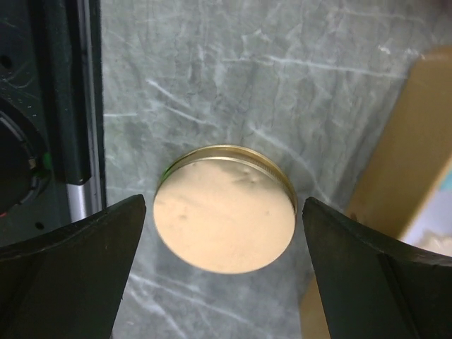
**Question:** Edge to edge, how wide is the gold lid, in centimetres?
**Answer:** 8.0 cm

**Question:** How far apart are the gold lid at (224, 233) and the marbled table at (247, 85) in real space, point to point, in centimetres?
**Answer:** 8.4 cm

